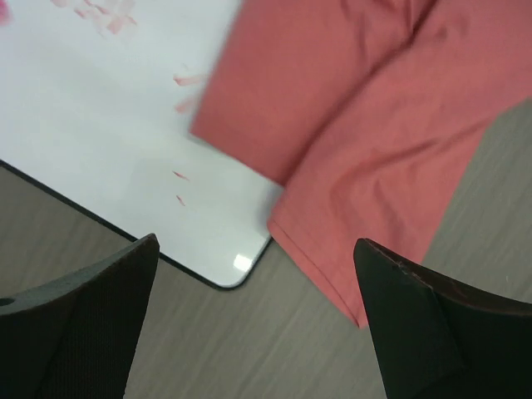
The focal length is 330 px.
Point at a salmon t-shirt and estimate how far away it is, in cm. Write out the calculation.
Position in the image: (361, 103)
Opposite edges: (235, 23), (462, 174)
Size in the image = √((462 - 235)² + (174 - 23)²) = 273 px
Actual size ≈ 26.2 cm
Depth = focal length × actual size / size in the image = 330 × 26.2 / 273 = 31.7 cm
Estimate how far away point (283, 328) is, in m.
0.341
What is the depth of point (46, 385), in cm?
7.1
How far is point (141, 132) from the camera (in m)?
0.312
